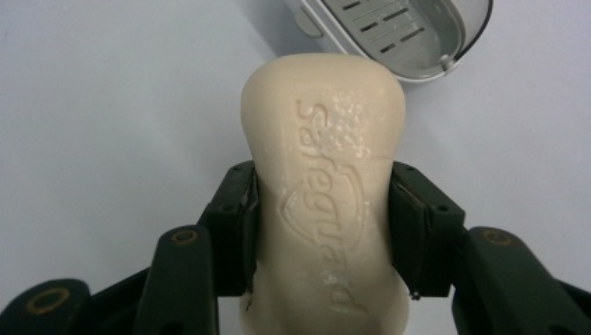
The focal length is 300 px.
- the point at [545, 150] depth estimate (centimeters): 21.6
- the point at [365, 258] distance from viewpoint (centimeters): 7.7
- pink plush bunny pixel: not found
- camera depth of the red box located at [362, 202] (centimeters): not in the image
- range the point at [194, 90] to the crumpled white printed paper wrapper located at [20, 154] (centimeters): no crumpled white printed paper wrapper in view
